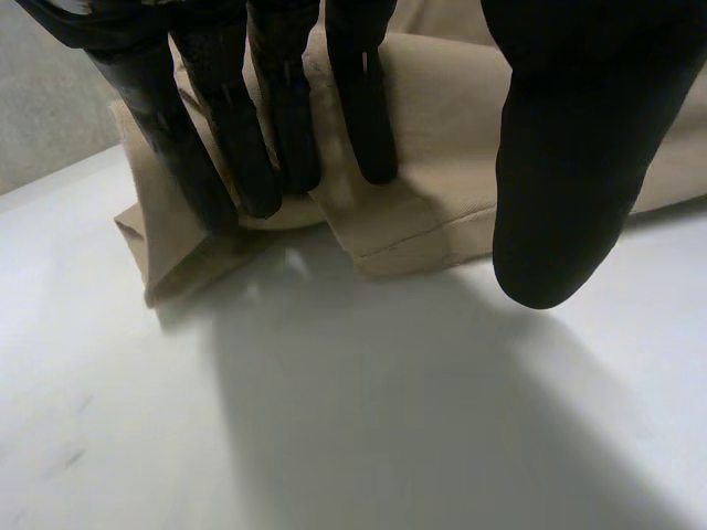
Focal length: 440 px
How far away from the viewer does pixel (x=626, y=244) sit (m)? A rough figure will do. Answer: 0.14 metres
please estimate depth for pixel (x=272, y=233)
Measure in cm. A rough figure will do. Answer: 22 centimetres
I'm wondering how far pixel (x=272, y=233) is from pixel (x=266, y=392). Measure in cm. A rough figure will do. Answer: 10 centimetres
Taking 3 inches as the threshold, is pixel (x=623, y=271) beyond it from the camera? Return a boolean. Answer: true
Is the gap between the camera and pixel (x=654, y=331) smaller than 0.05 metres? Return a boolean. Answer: false
